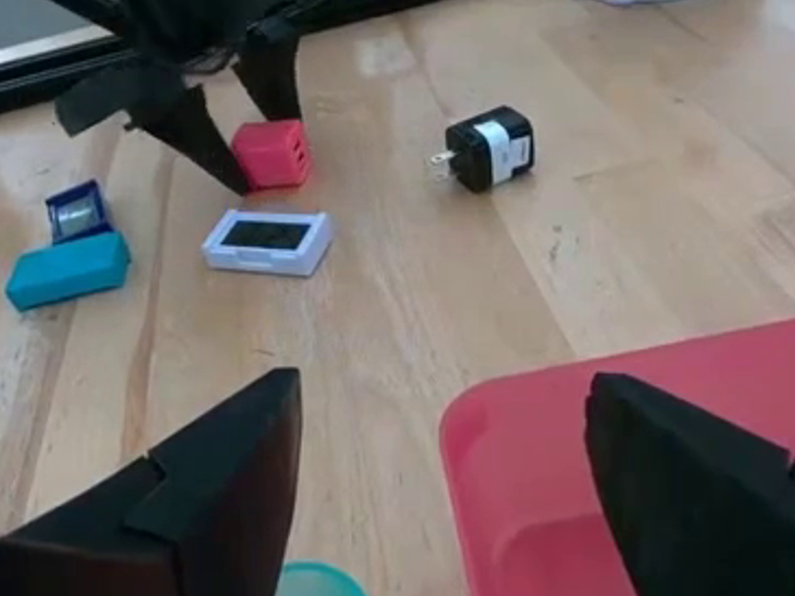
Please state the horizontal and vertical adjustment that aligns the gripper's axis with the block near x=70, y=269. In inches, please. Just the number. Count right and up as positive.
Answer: -6.9, -3.0
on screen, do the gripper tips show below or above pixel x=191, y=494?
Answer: above
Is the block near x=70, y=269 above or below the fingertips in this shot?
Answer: above
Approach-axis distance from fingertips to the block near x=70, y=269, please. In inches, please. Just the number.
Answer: 10.4
